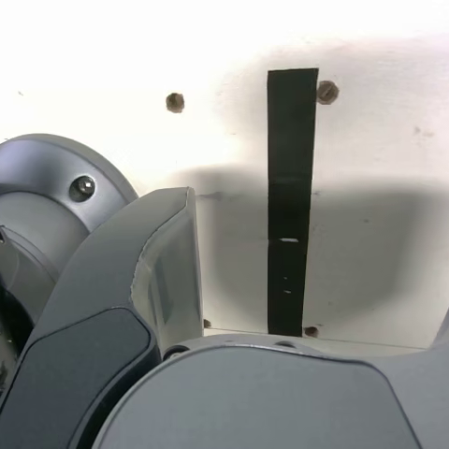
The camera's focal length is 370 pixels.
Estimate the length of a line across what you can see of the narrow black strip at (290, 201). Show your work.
Actual size ≈ 1.9 cm
Edge pixels: (269, 200), (310, 202)
Size in the image = √((310 − 269)² + (202 − 200)²) = 41 px
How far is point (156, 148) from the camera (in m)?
0.177
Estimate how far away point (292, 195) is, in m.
0.175
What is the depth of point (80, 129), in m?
0.180
